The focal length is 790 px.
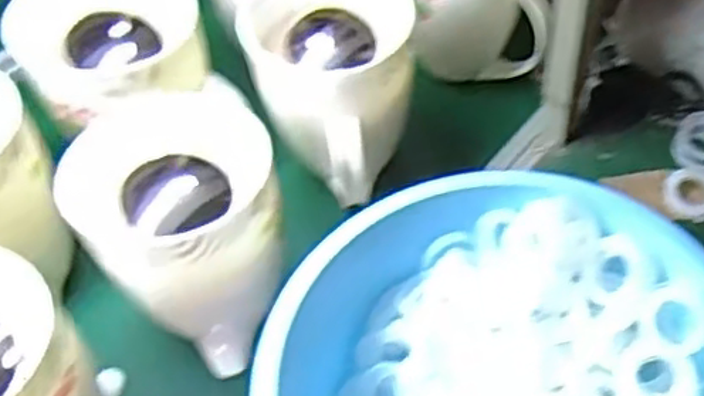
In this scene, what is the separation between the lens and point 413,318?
67.6cm

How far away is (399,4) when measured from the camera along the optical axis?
765 mm

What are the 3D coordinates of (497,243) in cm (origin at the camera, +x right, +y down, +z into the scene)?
(12.9, 3.9, 68.3)

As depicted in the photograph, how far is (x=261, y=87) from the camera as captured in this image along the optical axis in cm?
78.2

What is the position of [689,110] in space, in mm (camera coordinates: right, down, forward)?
(392, -105, 878)

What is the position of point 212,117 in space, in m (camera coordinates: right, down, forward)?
(-0.119, -0.071, 0.770)

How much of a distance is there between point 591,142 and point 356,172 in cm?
29.9

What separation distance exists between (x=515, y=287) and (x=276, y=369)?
0.211 meters

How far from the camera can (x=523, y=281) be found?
65.6 cm

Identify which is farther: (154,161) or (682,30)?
(682,30)

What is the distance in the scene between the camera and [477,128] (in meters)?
1.040

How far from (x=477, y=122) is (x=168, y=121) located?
1.448 feet

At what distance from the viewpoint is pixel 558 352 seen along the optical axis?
0.628 m

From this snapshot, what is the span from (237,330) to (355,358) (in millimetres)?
123

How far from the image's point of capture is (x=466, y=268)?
2.237 feet

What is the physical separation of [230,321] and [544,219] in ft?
0.987

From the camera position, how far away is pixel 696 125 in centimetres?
85.6

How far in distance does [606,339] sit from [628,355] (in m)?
0.022

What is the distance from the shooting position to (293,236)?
0.909m

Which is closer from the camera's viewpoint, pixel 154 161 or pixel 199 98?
pixel 154 161
